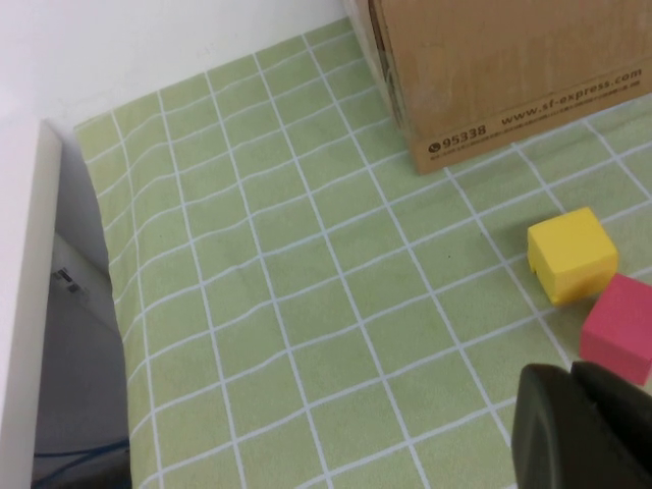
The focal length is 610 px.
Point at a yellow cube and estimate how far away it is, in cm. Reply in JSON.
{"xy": [572, 252], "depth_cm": 34.0}
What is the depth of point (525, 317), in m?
0.364
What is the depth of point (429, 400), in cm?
35.0
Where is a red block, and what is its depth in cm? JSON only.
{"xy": [616, 331], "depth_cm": 30.9}
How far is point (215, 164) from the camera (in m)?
0.510
